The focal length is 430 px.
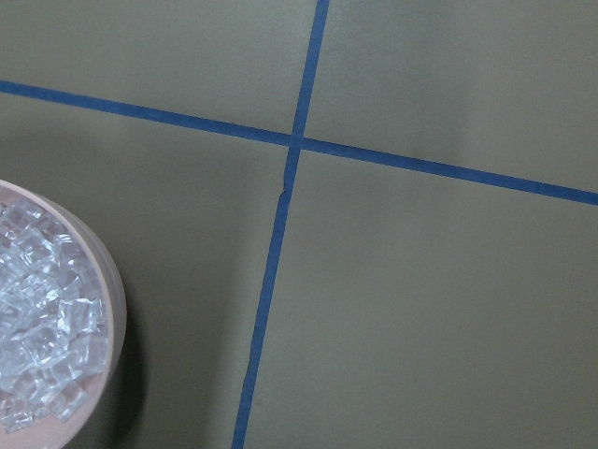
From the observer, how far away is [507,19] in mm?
361

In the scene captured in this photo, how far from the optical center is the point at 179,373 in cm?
37.0

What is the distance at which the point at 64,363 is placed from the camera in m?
0.312

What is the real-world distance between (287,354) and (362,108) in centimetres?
21.8

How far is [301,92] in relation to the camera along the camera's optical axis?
36.4 cm

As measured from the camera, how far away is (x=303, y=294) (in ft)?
1.209

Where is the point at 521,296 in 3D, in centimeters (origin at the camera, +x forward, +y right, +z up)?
(36.8, 18.9, -6.2)

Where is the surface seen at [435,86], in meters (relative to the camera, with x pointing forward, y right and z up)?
(0.363, 0.114, 0.115)

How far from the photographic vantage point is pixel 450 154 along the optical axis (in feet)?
1.196

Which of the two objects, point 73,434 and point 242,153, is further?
point 242,153

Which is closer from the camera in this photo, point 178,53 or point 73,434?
point 73,434

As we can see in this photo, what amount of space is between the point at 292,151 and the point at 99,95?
0.170 m

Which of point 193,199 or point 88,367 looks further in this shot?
point 193,199

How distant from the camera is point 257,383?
370 millimetres

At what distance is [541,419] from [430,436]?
97 mm

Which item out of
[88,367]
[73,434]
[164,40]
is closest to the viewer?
[73,434]

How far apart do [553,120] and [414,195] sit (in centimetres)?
13.3

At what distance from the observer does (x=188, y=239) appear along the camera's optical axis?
0.368 meters

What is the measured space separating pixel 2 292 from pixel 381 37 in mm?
352

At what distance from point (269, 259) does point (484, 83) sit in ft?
0.767

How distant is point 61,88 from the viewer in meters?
0.365

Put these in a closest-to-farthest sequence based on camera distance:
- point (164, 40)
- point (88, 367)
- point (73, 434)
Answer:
point (73, 434) < point (88, 367) < point (164, 40)

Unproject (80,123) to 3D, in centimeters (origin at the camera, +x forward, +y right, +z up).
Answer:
(36.6, -18.6, 8.4)
